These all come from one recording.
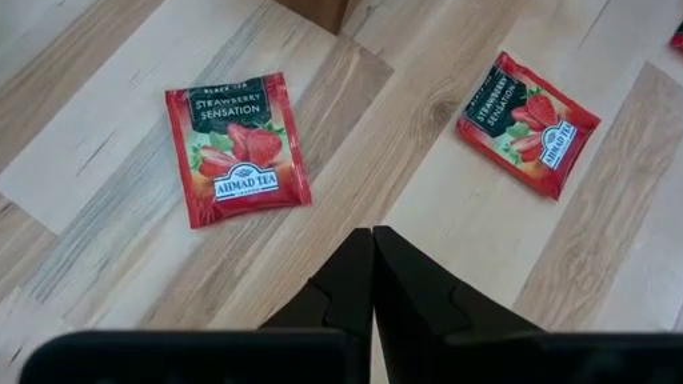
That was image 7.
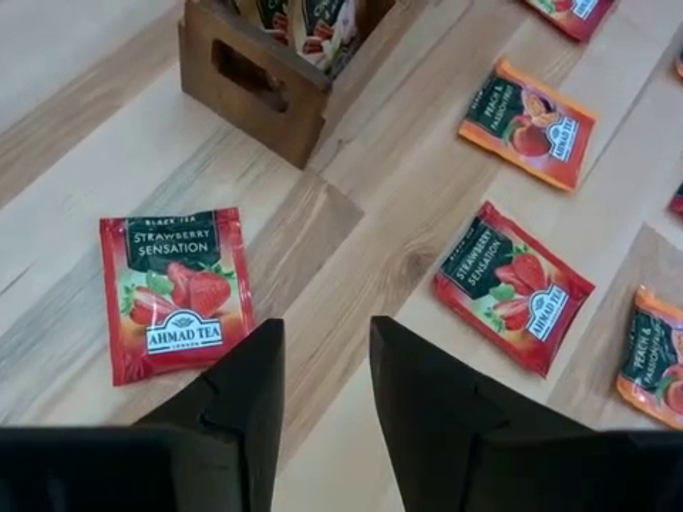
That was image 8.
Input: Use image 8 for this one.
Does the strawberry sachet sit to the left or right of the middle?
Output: right
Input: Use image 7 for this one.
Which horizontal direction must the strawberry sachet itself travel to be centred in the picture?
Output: right
